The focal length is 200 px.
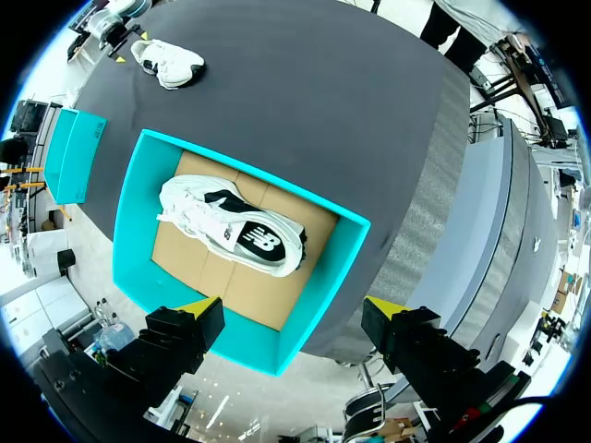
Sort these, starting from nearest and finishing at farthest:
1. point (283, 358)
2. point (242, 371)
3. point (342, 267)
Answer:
1. point (342, 267)
2. point (283, 358)
3. point (242, 371)

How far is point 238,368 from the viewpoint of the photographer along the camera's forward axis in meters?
1.321

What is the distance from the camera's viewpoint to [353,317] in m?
0.395

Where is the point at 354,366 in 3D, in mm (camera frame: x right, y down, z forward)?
(511, 1200, 1289)

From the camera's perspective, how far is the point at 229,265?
14.84 inches

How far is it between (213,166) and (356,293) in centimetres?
39.7

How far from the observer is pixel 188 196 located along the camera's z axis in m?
0.280

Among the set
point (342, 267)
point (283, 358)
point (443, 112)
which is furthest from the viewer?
point (443, 112)

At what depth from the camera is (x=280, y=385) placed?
1.339 metres

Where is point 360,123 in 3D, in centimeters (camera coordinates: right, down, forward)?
(13.4, -20.8, 33.9)

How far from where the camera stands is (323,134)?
34.5 centimetres

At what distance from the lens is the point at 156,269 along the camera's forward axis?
368mm

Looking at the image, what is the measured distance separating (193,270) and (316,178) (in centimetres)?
32.3

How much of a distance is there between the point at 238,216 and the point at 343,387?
1949 mm

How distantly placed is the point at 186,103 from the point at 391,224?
528 millimetres

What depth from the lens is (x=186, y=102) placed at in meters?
0.336

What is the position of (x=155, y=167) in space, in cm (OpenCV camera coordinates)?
(-26.1, -11.0, 28.8)

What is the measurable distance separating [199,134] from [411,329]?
0.448 metres

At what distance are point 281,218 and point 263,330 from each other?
0.246 meters

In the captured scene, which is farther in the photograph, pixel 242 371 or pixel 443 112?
pixel 242 371

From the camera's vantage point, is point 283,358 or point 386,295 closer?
point 283,358

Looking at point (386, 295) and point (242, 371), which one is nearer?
point (386, 295)

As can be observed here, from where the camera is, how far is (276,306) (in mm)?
387
